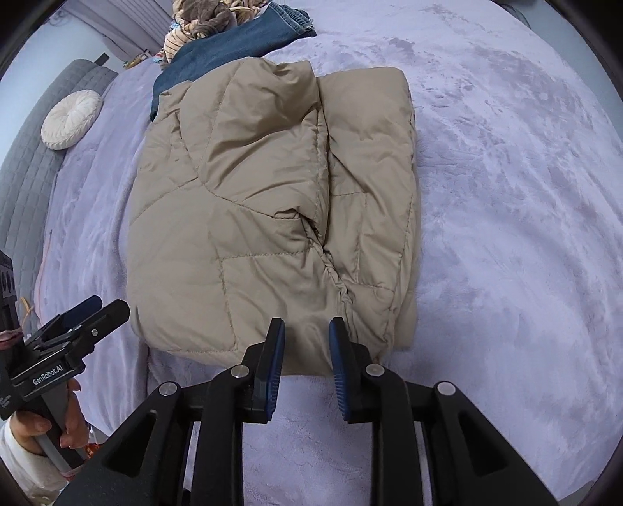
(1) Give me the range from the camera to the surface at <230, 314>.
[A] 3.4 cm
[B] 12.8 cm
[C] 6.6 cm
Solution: [B]
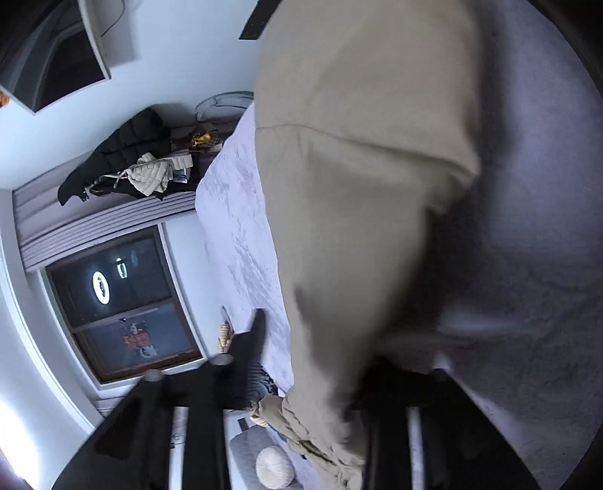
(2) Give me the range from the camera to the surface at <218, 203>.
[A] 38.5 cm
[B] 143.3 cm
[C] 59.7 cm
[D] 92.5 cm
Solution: [A]
